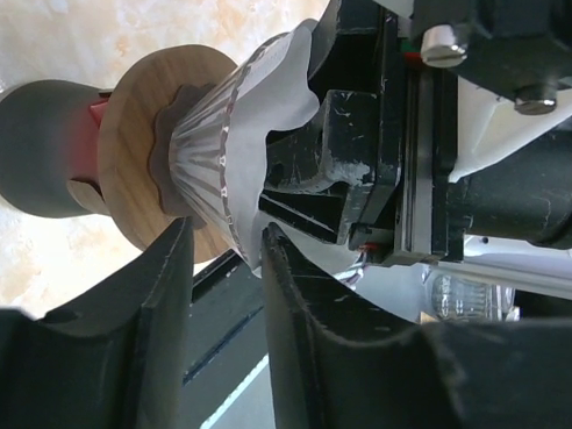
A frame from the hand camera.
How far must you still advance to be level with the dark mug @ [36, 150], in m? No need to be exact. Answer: roughly 0.08 metres
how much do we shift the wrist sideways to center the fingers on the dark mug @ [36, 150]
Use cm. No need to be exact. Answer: left: 10 centimetres
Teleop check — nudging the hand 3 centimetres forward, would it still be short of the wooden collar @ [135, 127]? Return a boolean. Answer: true
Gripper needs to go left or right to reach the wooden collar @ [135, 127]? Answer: left
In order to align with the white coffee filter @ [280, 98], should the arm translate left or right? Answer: right
